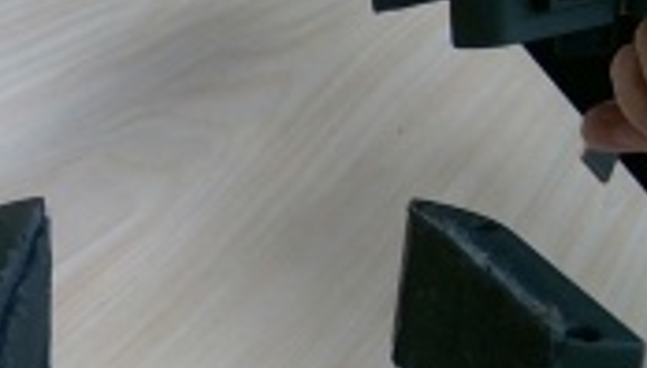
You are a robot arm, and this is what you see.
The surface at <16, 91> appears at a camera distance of 11.1 in.
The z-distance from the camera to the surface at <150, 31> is 13.5 in.
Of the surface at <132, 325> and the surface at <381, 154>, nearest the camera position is the surface at <132, 325>.
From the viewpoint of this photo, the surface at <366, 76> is 16.9 in away.
